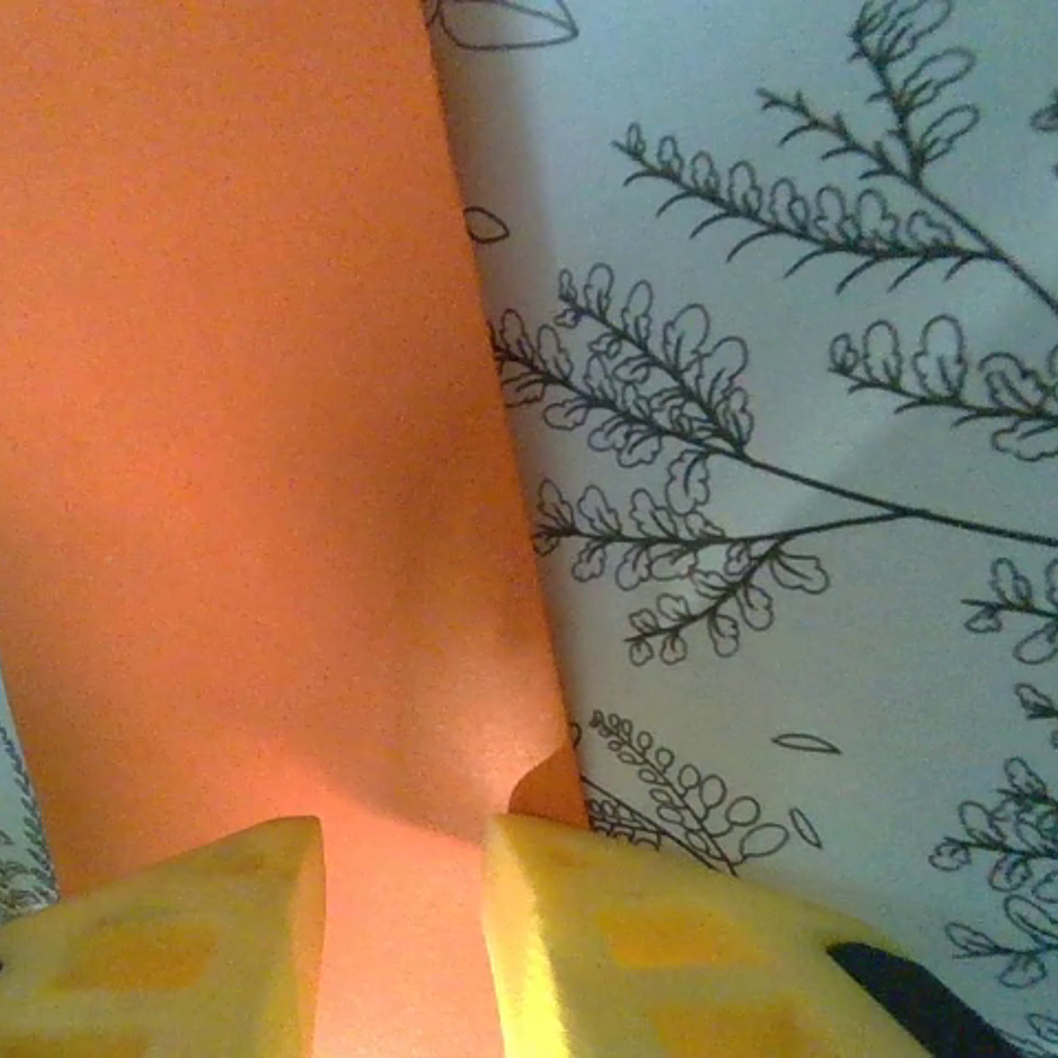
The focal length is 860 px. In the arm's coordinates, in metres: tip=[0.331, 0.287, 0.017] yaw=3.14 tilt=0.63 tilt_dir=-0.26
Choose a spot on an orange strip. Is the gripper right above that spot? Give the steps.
Orange strip: pixel (170, 221)
Going straight down, the gripper lands at: (427, 841)
Offset right in the image: about -0.029 m
Offset up in the image: about 0.066 m
Image right, in the arm's axes = (cos(yaw), sin(yaw)) = (cos(3.14), sin(3.14)) = (-1.000, 0.002)
Image up, in the arm's axes = (-sin(yaw), cos(yaw)) = (-0.002, -1.000)
Move = offset right * image right + offset up * image up = -0.029 * (-1.000, 0.002) + 0.066 * (-0.002, -1.000) = (0.029, -0.066) m
New position = tip + move = (0.331, 0.287) + (0.029, -0.066) = (0.360, 0.221) m
Length of the move = sqrt(0.029^2 + (-0.066)^2) = 0.072 m
Lined up (within 0.02 m)? 0.072 >= 0.02, so no
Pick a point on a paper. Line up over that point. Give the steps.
Paper: pixel (799, 380)
Going straight down, the gripper lands at: (427, 841)
Offset right in the image: about 0.033 m
Offset up in the image: about 0.052 m
Image right, in the arm's axes = (cos(yaw), sin(yaw)) = (cos(3.14), sin(3.14)) = (-1.000, 0.002)
Image up, in the arm's axes = (-sin(yaw), cos(yaw)) = (-0.002, -1.000)
Move = offset right * image right + offset up * image up = 0.033 * (-1.000, 0.002) + 0.052 * (-0.002, -1.000) = (-0.033, -0.052) m
New position = tip + move = (0.331, 0.287) + (-0.033, -0.052) = (0.298, 0.235) m
Length of the move = sqrt((-0.033)^2 + (-0.052)^2) = 0.062 m
Lined up already (within 0.02 m)? 0.062 >= 0.02, so no
